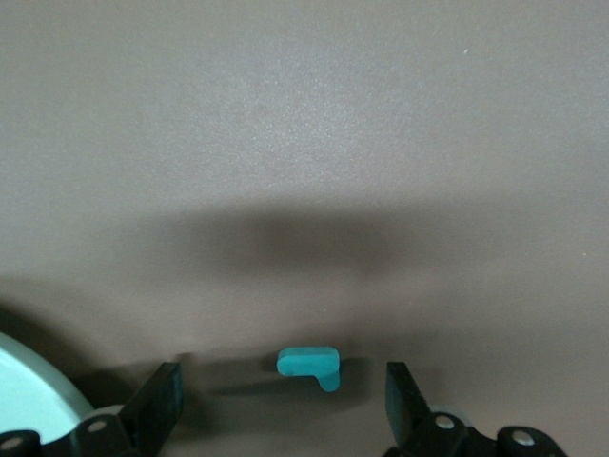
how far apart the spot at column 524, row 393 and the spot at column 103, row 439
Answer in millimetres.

Roughly 160 mm in a straight line.

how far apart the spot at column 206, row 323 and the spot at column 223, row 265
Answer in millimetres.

Roughly 26 mm in a straight line.

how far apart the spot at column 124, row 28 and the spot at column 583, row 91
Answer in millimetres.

Roughly 177 mm in a straight line.

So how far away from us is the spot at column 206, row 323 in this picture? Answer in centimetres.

The depth is 15.3 cm.

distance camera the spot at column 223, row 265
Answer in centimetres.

The camera is 14.9 cm from the spot at column 223, row 265.

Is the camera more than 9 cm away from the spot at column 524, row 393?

Yep.

